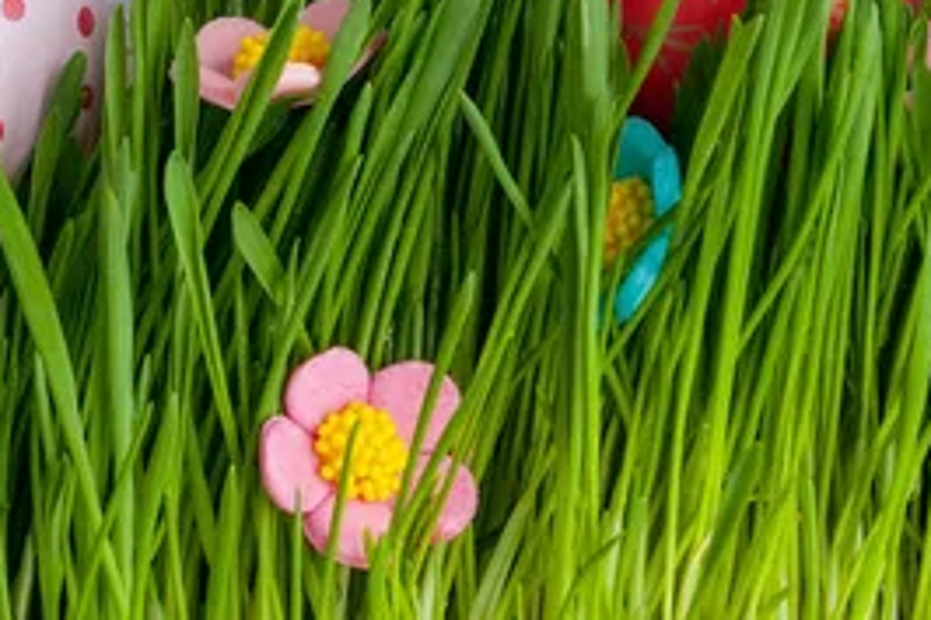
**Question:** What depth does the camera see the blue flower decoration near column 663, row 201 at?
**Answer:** About 38.2 centimeters.

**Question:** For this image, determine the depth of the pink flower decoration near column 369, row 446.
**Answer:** About 37.2 centimeters.

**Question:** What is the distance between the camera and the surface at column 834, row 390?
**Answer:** About 38.6 centimeters.

